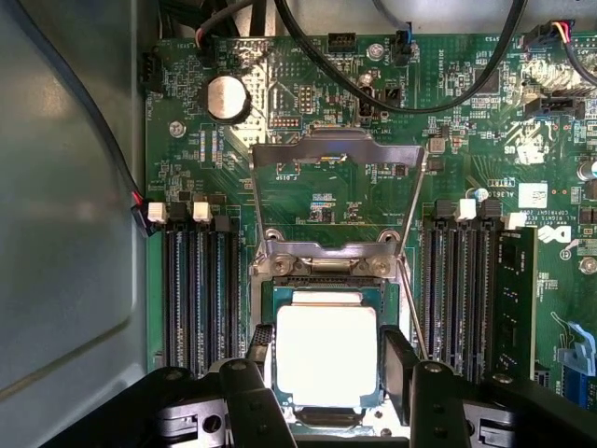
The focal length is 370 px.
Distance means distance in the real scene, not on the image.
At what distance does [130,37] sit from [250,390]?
0.161 meters

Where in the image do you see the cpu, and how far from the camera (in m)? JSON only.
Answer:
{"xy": [326, 352], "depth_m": 0.142}

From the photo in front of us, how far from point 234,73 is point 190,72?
0.84 inches

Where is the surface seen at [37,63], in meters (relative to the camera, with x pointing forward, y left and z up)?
(0.113, 0.081, 0.051)

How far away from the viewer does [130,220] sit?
0.169 meters

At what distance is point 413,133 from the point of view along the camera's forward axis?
17.2 centimetres

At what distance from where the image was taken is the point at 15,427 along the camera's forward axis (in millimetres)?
106

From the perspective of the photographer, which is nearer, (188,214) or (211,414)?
(211,414)

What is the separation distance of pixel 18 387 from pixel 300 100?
0.498ft

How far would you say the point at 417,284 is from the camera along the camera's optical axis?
0.173 m

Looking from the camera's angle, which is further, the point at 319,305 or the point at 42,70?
the point at 319,305

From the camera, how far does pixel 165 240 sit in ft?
0.573

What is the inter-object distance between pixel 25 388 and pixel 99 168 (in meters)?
0.080

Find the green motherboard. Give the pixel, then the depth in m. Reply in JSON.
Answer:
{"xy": [308, 200], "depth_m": 0.175}

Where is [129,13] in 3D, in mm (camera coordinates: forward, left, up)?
(164, 76, 97)

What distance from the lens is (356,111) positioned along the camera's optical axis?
6.78 inches

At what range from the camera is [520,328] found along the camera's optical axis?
0.147 m

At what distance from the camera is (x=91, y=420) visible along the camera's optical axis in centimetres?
7.9

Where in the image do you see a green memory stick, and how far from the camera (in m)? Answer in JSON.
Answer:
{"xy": [516, 299], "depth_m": 0.151}

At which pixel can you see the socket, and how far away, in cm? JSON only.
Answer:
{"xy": [321, 271], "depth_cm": 17.1}
